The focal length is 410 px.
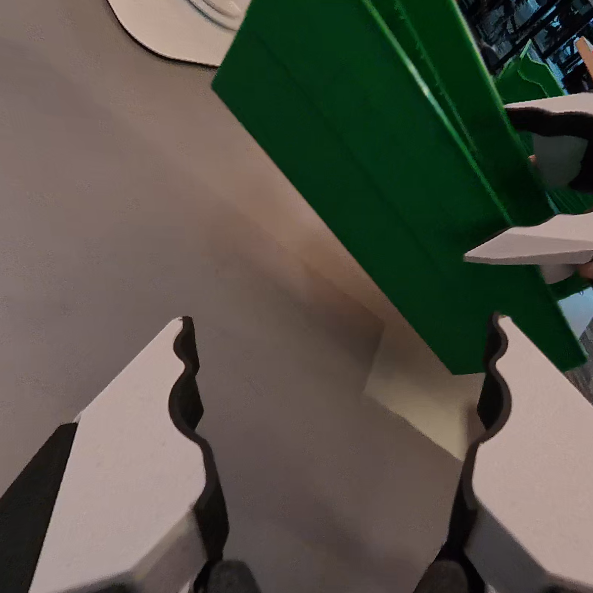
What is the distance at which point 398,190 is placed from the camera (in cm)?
23.2

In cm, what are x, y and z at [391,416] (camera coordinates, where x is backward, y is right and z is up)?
(-33.0, 8.3, -10.5)

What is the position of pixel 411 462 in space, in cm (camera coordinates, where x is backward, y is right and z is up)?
(-31.8, 9.9, -14.2)

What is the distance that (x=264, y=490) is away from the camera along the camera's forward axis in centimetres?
24.4

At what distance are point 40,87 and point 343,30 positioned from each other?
205 millimetres

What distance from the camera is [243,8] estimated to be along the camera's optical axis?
1.460 feet

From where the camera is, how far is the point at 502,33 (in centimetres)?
419.7

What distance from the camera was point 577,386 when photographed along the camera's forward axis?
2.186m

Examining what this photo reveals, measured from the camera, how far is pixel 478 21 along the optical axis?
381.3 centimetres

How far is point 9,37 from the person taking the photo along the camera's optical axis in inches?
11.78

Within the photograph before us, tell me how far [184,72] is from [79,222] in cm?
18.1

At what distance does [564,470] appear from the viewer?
6.6cm

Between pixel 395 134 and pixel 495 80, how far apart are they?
0.350 metres

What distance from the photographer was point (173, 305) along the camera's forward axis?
27.1 centimetres

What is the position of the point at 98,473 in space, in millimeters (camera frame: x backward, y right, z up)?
(-75, -36, -33)

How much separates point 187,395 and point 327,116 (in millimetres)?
173
